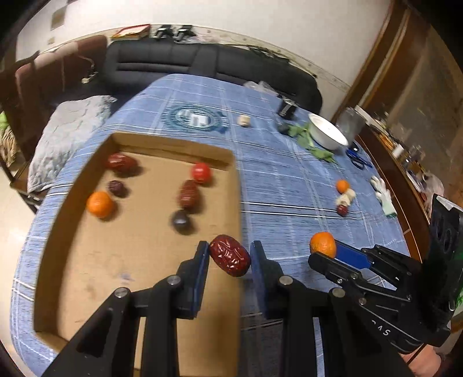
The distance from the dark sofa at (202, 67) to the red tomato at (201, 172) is one thousand one hundred fifty-seven millimetres.
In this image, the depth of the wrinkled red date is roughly one hundred six millimetres.
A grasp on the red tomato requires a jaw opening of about twenty-nine millimetres.
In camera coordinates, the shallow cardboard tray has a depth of one hundred fifty-three millimetres.
